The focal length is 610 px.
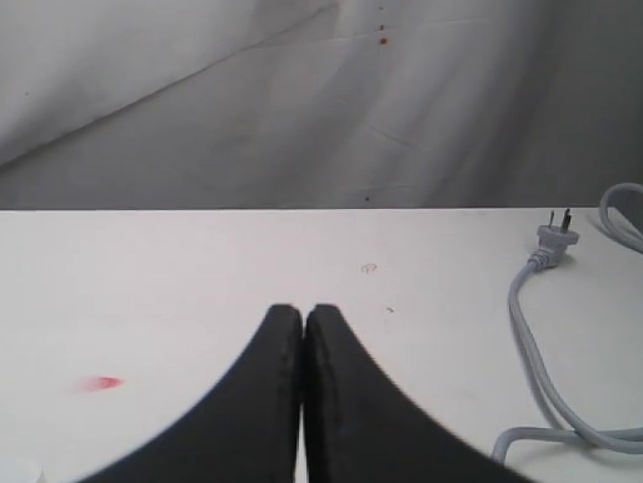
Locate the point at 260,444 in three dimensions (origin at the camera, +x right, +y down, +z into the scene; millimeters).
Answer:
(-7, 22, 69)

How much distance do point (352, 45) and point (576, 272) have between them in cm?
43.8

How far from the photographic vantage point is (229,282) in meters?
0.554

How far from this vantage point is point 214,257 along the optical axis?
0.595 meters

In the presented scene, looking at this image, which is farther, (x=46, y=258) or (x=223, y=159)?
(x=223, y=159)

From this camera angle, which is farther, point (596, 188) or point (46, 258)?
point (596, 188)

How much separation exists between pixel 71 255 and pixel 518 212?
0.467m

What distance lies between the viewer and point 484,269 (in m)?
0.574

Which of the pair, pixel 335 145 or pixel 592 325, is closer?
pixel 592 325

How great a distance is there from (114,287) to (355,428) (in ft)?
1.669

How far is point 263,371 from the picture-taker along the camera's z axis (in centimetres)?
9.0

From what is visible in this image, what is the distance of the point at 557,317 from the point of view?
50.9 cm

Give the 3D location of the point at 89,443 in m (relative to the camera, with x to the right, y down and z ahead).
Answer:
(-0.144, 0.125, 0.387)

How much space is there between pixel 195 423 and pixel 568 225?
581mm

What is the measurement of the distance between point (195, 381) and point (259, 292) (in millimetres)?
119

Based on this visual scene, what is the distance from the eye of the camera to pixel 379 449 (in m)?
0.069

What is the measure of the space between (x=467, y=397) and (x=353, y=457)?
38.0 cm

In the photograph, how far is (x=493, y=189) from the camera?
3.057 ft

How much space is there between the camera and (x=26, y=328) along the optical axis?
492 mm

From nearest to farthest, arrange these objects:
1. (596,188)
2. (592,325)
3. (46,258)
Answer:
(592,325) → (46,258) → (596,188)

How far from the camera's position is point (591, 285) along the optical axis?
551mm

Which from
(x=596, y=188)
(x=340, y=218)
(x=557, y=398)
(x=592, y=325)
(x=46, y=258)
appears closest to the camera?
(x=557, y=398)

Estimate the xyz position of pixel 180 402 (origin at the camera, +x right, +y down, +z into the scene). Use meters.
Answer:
(-0.095, 0.108, 0.419)
